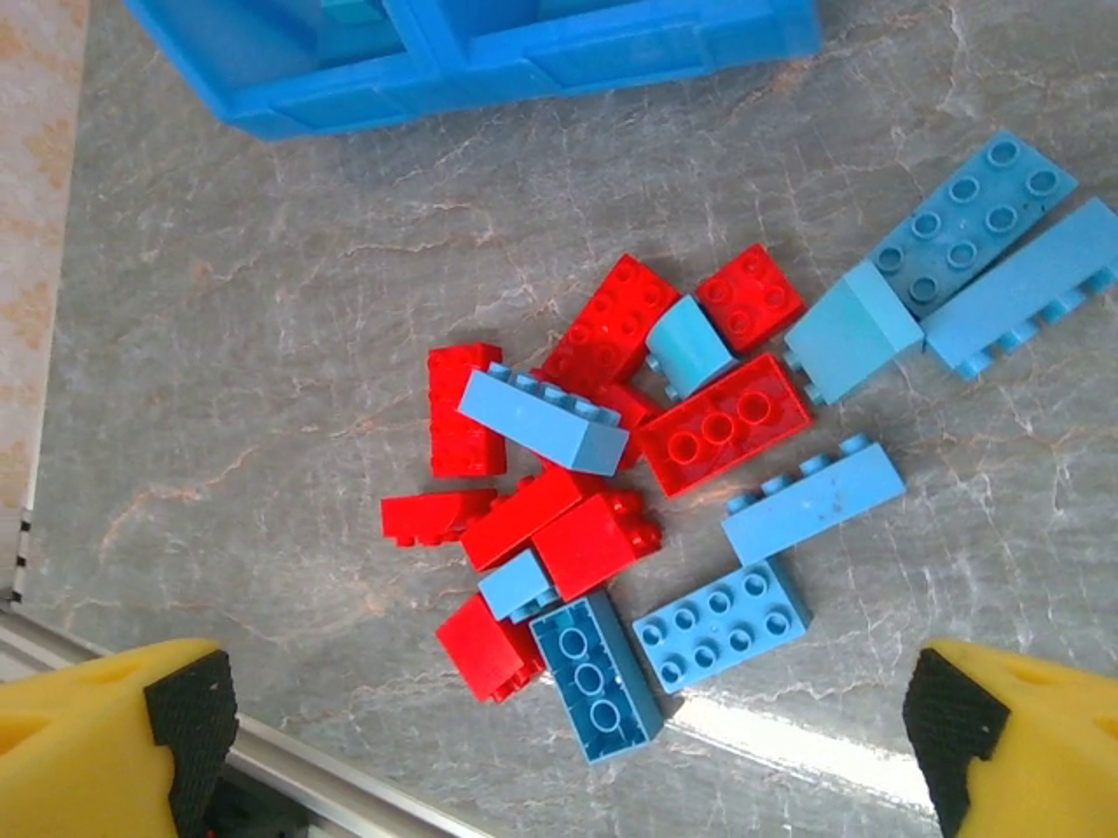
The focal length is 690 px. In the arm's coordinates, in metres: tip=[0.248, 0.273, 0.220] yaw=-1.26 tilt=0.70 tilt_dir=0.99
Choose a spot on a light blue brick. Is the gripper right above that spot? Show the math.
Light blue brick: at (615, 714)
Going straight down, the gripper lands at: (794, 542)
Offset right in the image ~ -0.079 m
Offset up in the image ~ -0.080 m
Image right, in the arm's axes = (cos(yaw), sin(yaw)) = (cos(-1.26), sin(-1.26)) = (0.306, -0.952)
Image up, in the arm's axes = (-sin(yaw), cos(yaw)) = (0.952, 0.306)
Move = offset right * image right + offset up * image up = -0.079 * (0.306, -0.952) + (-0.080) * (0.952, 0.306) = (-0.100, 0.051) m
New position = tip + move = (0.248, 0.273) + (-0.100, 0.051) = (0.148, 0.324) m
Distance to move = sqrt((-0.100)**2 + 0.051**2) = 0.112 m
Lined up (within 0.02 m)? 0.112 >= 0.02, so no
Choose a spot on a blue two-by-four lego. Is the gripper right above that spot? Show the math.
Blue two-by-four lego: at (835, 489)
Going straight down, the gripper lands at: (794, 542)
Offset right in the image ~ 0.014 m
Offset up in the image ~ 0.018 m
Image right, in the arm's axes = (cos(yaw), sin(yaw)) = (cos(-1.26), sin(-1.26)) = (0.306, -0.952)
Image up, in the arm's axes = (-sin(yaw), cos(yaw)) = (0.952, 0.306)
Move = offset right * image right + offset up * image up = 0.014 * (0.306, -0.952) + 0.018 * (0.952, 0.306) = (0.021, -0.008) m
New position = tip + move = (0.248, 0.273) + (0.021, -0.008) = (0.269, 0.265) m
Distance to move = sqrt(0.021**2 + (-0.008)**2) = 0.022 m
Lined up (within 0.02 m)? 0.022 >= 0.02, so no
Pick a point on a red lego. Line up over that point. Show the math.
Red lego: at (752, 409)
Going straight down, the gripper lands at: (794, 542)
Offset right in the image ~ -0.017 m
Offset up in the image ~ 0.049 m
Image right, in the arm's axes = (cos(yaw), sin(yaw)) = (cos(-1.26), sin(-1.26)) = (0.306, -0.952)
Image up, in the arm's axes = (-sin(yaw), cos(yaw)) = (0.952, 0.306)
Move = offset right * image right + offset up * image up = -0.017 * (0.306, -0.952) + 0.049 * (0.952, 0.306) = (0.041, 0.031) m
New position = tip + move = (0.248, 0.273) + (0.041, 0.031) = (0.289, 0.304) m
Distance to move = sqrt(0.041**2 + 0.031**2) = 0.051 m
Already lined up (within 0.02 m)? 0.051 >= 0.02, so no
